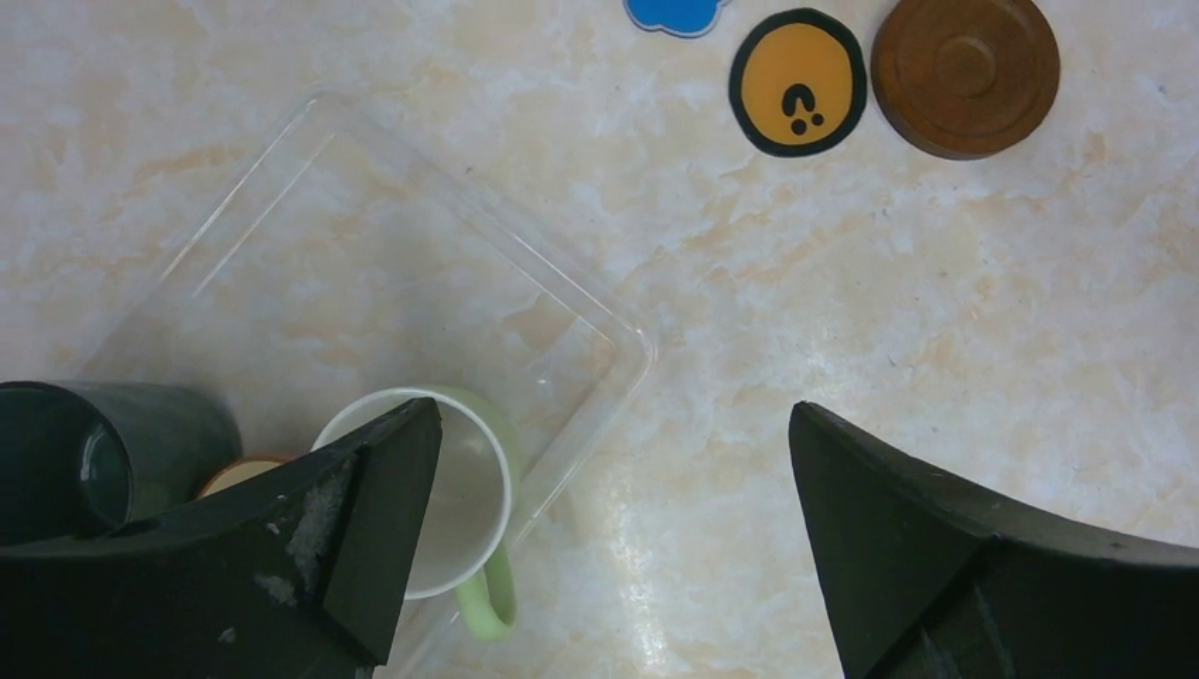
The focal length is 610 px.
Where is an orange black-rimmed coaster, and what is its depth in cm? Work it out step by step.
Position in the image: (796, 78)
Opposite edges: (730, 82), (866, 82)
Apparent span = 866 - 730 = 136 px
True span ≈ 8.2 cm
Distance from the camera = focal length × true span / apparent span = 610 × 8.2 / 136 = 36.8 cm
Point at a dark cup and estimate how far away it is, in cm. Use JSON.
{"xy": [122, 427], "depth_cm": 24.9}
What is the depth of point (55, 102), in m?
0.34
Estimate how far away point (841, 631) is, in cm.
11.5
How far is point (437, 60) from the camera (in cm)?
35.2
